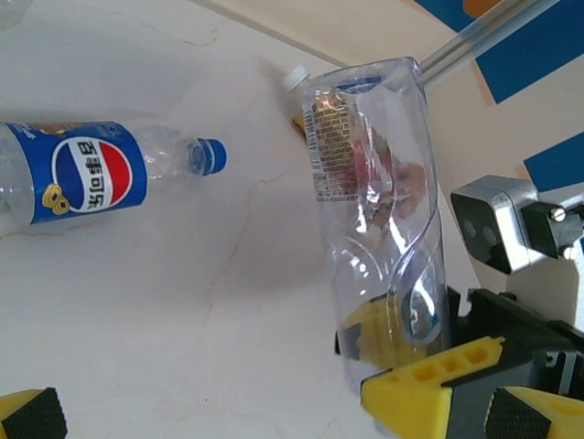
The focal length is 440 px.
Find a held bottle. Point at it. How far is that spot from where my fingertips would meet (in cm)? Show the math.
Where the fingertips would meet: at (272, 410), depth ~ 9.4 cm
Held bottle: at (375, 205), depth ~ 19.0 cm
Ahead = object depth - fingertip depth = 19.0 - 9.4 = 9.6 cm
Right of the fingertips ~ 4.7 cm
Down from the fingertips ~ -5.4 cm
Distance = sqrt(ahead**2 + right**2 + down**2) = sqrt(9.6**2 + 4.7**2 + (-5.4)**2) = 12.0 cm
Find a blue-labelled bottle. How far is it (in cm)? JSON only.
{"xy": [77, 178], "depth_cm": 26.0}
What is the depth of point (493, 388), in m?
0.17
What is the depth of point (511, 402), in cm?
8.5
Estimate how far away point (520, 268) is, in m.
0.20
